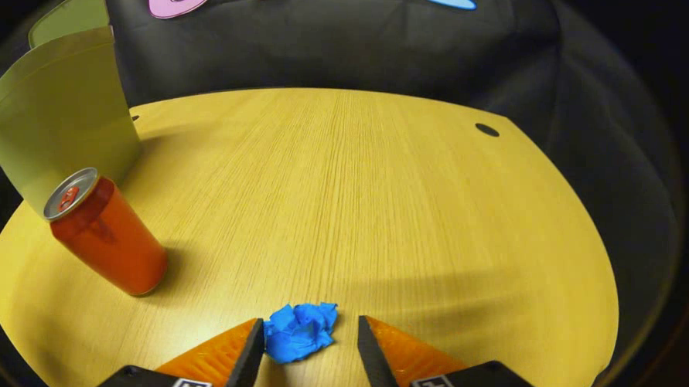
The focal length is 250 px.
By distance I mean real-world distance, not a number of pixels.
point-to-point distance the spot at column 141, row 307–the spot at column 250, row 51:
0.705 metres
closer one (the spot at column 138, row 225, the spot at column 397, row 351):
the spot at column 397, row 351
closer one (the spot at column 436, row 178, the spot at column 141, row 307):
the spot at column 141, row 307
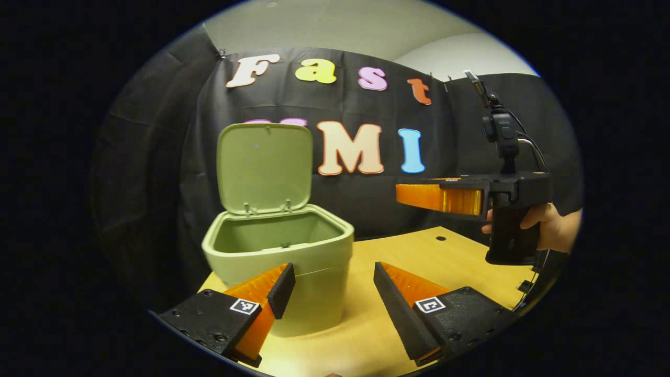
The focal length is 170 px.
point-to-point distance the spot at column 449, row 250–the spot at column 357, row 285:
0.409 metres
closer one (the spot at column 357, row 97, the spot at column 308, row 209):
the spot at column 308, row 209
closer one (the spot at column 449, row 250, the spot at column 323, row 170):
the spot at column 449, row 250
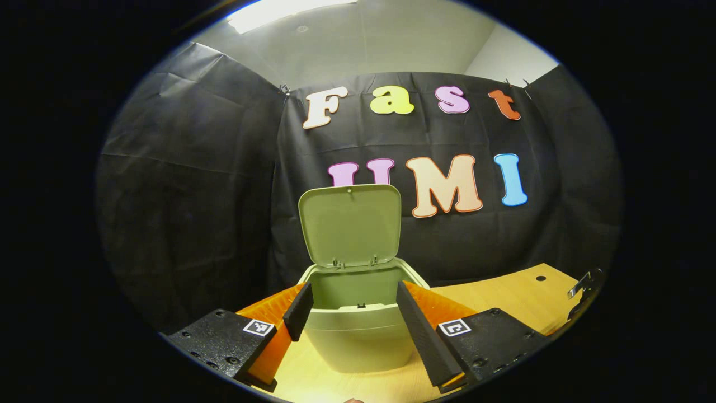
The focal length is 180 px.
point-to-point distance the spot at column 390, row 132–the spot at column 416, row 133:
0.121 metres
